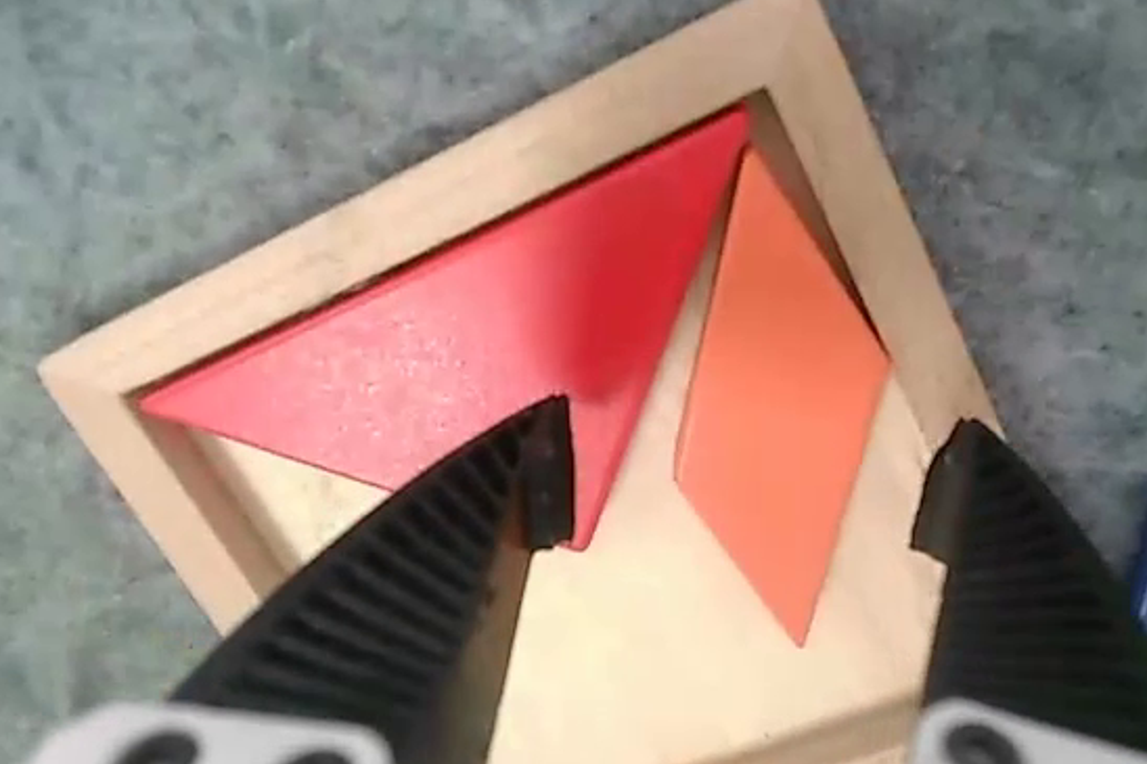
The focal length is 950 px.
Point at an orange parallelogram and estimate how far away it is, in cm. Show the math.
Position in the image: (783, 386)
Endpoints: (691, 377), (872, 419)
Size in pixels = sqrt((872 - 691)^2 + (419 - 377)^2) = 186 px
Physical size ≈ 2.7 cm
Depth = focal length * physical size / size in pixels = 950 * 2.7 / 186 = 13.8 cm
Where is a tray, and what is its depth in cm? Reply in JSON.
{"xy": [440, 206], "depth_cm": 13.0}
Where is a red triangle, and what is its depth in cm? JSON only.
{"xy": [503, 315], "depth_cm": 13.4}
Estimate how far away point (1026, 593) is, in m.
0.091
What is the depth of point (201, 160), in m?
0.139
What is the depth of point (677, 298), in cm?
13.1
